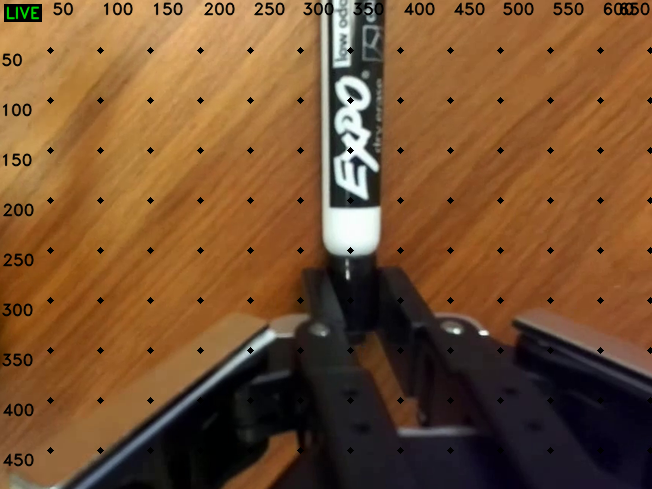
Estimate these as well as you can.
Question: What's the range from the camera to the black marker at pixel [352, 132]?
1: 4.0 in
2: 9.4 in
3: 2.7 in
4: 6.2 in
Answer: 4

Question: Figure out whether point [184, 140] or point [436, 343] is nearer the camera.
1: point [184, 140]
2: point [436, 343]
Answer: 2

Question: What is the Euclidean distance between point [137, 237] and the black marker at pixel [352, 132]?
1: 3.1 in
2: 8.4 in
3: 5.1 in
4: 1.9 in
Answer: 1

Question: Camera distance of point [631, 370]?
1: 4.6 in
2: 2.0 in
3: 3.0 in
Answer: 1

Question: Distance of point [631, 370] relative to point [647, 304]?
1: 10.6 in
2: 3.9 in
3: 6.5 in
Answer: 2

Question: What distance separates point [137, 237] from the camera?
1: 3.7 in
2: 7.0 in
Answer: 2

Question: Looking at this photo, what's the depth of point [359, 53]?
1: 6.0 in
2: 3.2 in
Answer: 1

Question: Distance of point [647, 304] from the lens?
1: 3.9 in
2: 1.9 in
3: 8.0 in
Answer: 3

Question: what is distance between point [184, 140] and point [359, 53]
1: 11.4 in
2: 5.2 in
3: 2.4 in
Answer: 3

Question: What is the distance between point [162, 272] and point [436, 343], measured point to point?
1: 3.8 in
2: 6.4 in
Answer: 1

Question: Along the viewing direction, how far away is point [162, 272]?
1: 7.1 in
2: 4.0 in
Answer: 1

